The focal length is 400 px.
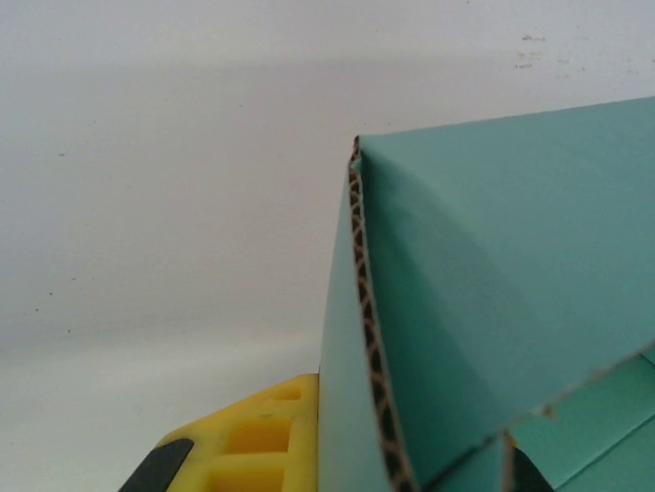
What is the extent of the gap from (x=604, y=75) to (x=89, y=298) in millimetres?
390

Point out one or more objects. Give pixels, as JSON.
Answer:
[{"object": "paper box", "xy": [491, 288]}]

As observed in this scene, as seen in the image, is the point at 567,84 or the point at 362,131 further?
the point at 567,84

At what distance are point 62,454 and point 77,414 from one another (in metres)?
0.016

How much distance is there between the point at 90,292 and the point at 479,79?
27.9 centimetres

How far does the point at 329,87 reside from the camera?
9.97 inches

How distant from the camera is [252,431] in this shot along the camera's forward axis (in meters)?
0.071

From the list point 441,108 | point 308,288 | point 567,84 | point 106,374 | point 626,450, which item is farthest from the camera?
point 567,84

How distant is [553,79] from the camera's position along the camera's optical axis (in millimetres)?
300

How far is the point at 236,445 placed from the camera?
0.223 feet

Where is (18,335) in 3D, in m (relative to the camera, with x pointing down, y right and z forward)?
(0.040, -0.136, 0.177)

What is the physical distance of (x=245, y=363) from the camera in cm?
19.5

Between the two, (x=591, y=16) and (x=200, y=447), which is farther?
(x=591, y=16)

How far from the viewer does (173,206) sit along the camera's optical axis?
0.688ft

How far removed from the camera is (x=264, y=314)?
0.670 feet

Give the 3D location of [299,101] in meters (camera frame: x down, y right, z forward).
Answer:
(-0.088, -0.015, 0.245)

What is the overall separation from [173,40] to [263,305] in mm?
168

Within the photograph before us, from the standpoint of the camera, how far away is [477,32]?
29.7cm
